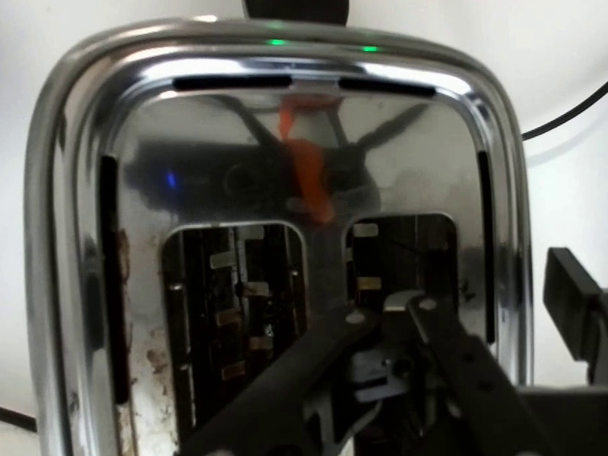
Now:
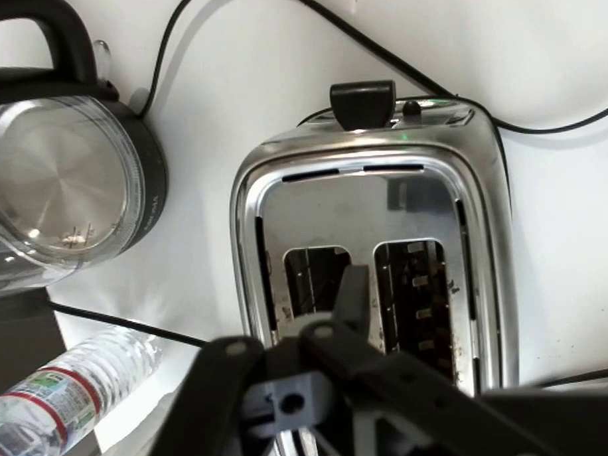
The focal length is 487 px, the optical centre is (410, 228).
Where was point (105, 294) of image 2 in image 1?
out of view
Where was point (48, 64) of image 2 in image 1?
out of view
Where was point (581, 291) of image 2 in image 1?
hidden
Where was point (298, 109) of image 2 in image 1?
hidden
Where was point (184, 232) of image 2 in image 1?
out of view
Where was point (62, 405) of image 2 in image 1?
out of view
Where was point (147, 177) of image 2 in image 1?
out of view
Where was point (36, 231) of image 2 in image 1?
out of view
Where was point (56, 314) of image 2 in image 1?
out of view
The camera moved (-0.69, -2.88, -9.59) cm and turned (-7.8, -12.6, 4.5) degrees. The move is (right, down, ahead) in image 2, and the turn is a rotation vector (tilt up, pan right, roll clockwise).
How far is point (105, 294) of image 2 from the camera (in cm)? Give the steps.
In image 1: out of view, so can't triangulate
Depth ≈ 48.5 cm
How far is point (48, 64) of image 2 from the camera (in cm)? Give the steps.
In image 1: out of view, so can't triangulate
Depth ≈ 43.0 cm
